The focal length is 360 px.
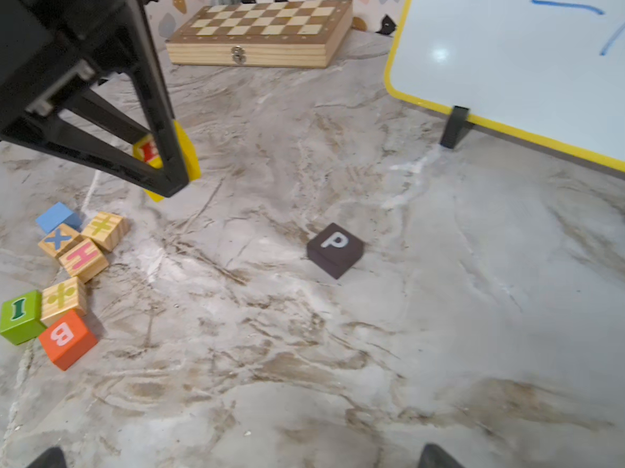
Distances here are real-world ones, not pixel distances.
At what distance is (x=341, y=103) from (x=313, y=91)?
1.68 inches

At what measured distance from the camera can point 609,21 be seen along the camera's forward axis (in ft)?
0.937

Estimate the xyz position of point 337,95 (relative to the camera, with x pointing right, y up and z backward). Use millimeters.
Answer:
(23, 144, -427)

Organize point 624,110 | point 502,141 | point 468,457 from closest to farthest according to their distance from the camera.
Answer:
point 468,457
point 624,110
point 502,141

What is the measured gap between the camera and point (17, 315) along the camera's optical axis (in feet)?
0.737

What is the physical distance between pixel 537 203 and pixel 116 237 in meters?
0.337

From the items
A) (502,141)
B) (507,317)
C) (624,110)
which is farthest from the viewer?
(502,141)

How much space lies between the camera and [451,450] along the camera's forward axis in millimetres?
193

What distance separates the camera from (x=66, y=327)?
0.730ft

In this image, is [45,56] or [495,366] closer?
[45,56]

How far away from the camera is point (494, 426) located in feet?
0.658

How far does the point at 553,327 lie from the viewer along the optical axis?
0.780ft

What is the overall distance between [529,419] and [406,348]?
0.213 ft

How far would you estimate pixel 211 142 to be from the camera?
1.267 feet

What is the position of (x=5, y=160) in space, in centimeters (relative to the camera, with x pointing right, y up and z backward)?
(-39.4, 9.1, -39.7)

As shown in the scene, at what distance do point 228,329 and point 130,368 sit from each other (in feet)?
0.236

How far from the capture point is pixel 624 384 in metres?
0.216

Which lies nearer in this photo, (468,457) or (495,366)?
(468,457)

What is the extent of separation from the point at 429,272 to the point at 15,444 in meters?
0.294

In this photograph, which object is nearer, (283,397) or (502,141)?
(283,397)

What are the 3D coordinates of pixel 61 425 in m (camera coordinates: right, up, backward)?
(-0.160, -0.115, -0.193)

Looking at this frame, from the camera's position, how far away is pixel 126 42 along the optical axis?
11.5 centimetres

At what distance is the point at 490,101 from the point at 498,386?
22.0 cm
